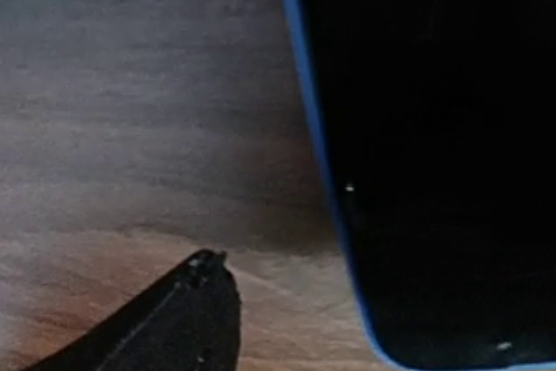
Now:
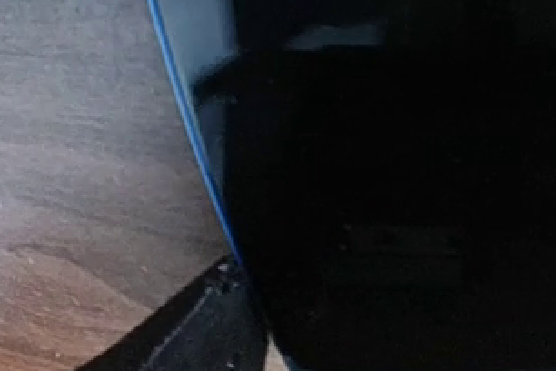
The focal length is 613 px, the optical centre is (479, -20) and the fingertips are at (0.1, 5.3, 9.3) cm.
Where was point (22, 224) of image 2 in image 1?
[137, 205]
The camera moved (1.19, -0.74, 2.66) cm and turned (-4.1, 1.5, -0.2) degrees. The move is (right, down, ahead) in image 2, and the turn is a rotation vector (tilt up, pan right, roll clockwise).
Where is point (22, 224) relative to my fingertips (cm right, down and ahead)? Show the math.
Match in image 1: (137, 205)
Lens distortion: too large to triangulate
Depth: about 9.6 cm
Right of the camera: about -9.5 cm
Down from the camera: about 5.1 cm
Offset = (right, down, depth) - fingertips = (-9.5, 5.1, 9.6) - (0.1, 5.3, 9.3) = (-9.6, -0.2, 0.3) cm
Between the fingers? no
